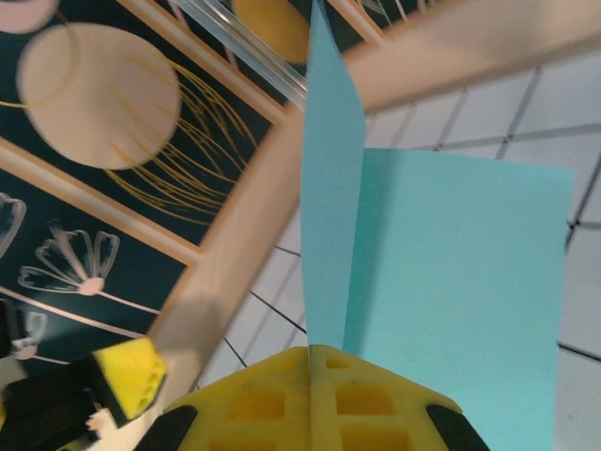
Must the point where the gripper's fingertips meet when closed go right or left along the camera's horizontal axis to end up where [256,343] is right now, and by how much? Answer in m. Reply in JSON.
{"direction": "left", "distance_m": 0.073}

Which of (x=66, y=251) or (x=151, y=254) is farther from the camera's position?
(x=151, y=254)

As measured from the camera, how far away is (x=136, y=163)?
690mm

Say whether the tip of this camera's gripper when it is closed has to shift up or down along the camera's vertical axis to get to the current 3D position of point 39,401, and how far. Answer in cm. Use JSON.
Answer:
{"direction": "down", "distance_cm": 8.4}

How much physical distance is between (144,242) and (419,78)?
0.569 m

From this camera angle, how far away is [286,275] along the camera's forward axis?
64.2 cm

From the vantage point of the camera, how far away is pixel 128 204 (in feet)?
2.261

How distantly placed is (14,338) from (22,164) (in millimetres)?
471

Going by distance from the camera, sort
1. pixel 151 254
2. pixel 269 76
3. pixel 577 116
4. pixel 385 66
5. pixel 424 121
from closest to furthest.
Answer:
pixel 577 116 < pixel 424 121 < pixel 385 66 < pixel 151 254 < pixel 269 76

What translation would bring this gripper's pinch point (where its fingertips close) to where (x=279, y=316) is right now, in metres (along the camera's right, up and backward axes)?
(-0.035, -0.104, -0.501)

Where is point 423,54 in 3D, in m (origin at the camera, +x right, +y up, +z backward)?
(0.182, 0.258, -0.541)

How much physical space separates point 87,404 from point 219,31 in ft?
2.230

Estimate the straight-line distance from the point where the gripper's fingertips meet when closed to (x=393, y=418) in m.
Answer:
0.036

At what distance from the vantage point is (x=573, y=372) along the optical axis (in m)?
0.254

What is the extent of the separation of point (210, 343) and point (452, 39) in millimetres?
694

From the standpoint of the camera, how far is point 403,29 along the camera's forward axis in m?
0.526

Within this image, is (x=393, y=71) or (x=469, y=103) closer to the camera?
(x=469, y=103)

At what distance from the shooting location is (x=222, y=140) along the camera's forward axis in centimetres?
75.5

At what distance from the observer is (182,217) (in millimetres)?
735

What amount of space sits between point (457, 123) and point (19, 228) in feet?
2.318

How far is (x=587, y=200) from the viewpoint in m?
0.305

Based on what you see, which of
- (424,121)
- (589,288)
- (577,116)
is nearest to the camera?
(589,288)

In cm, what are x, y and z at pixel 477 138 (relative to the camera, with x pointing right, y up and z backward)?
(21.4, 11.0, -44.5)

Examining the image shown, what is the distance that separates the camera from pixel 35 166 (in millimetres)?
620

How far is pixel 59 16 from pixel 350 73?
0.506m

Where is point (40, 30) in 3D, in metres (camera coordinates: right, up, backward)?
(-0.429, 0.329, -0.608)

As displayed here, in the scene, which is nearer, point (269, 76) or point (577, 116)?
point (577, 116)
